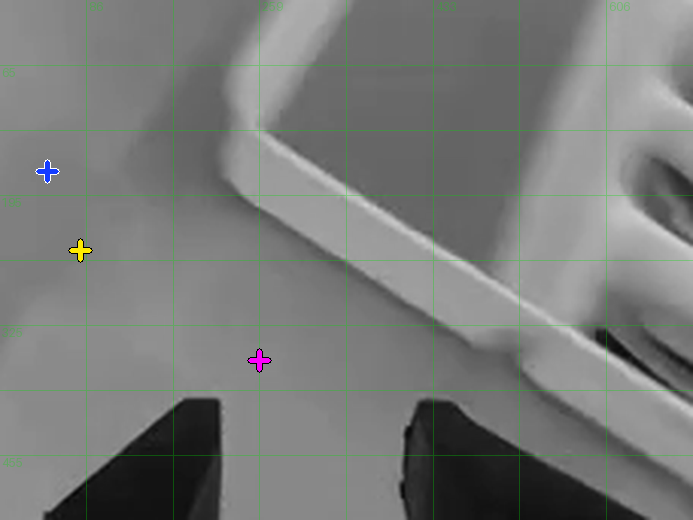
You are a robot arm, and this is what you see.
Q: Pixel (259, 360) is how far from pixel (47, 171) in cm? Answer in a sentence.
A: A string stretched from pixel (47, 171) to pixel (259, 360) would measure 8.9cm.
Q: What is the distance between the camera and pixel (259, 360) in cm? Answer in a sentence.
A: The camera is separated from pixel (259, 360) by 30.6cm.
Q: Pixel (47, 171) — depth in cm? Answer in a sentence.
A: The image puts pixel (47, 171) at a depth of 30.1cm.
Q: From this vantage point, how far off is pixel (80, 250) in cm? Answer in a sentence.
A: The distance from the camera to pixel (80, 250) comes out to 29.4cm.
